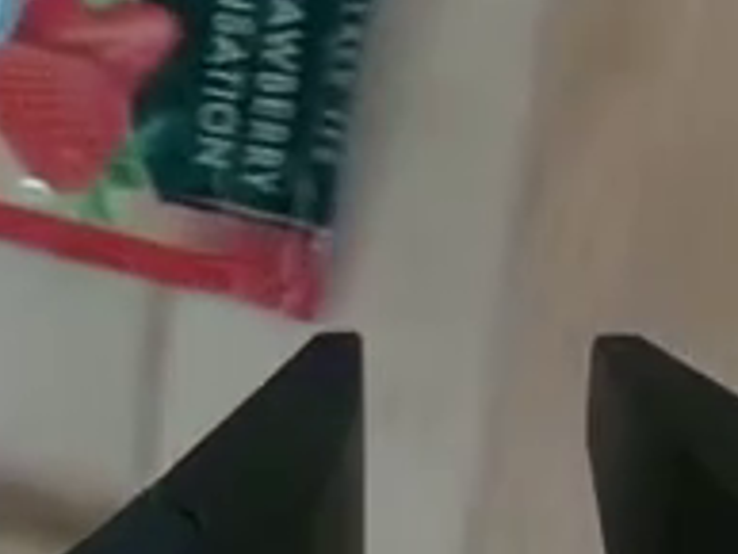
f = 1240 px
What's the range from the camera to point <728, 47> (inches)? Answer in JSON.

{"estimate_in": 5.8}

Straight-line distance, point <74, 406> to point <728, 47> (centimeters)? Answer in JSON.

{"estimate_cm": 10.0}

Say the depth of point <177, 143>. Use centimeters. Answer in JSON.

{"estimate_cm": 16.3}

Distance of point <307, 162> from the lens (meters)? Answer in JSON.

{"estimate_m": 0.160}

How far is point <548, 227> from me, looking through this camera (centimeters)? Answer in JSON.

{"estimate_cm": 15.7}

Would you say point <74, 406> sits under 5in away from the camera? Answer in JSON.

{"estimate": false}

